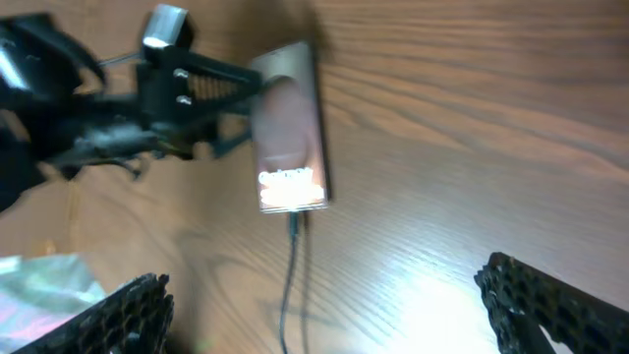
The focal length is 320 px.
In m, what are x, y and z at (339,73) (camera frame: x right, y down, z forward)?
(0.026, -0.094, 0.295)

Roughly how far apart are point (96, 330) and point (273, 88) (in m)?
0.296

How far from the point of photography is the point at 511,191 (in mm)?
209

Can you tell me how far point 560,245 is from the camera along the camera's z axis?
19.3 centimetres

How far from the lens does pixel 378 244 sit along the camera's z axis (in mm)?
270

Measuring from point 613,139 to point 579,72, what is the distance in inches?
1.70

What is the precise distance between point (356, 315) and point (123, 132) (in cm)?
25.4

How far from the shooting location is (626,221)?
0.175 m

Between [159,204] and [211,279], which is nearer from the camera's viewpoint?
[211,279]

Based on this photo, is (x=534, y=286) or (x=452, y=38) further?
(x=452, y=38)

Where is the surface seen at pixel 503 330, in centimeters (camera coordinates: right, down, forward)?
(5.1, 4.2, 8.5)

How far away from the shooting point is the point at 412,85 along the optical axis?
25.1 cm

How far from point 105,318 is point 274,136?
0.275 meters

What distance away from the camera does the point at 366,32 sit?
0.278 metres

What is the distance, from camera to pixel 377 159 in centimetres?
27.1

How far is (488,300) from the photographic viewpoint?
9.3cm

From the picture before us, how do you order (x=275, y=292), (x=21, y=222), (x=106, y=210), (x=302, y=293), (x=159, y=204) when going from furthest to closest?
(x=21, y=222) > (x=106, y=210) > (x=159, y=204) > (x=275, y=292) > (x=302, y=293)

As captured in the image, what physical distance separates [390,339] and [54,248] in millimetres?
905

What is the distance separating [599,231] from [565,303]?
162 millimetres

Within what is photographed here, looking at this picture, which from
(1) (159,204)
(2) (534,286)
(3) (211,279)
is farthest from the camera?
(1) (159,204)

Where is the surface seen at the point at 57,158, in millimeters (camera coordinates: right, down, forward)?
(-214, -14, 266)

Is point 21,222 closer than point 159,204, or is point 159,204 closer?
point 159,204

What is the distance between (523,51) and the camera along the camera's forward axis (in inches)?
8.06
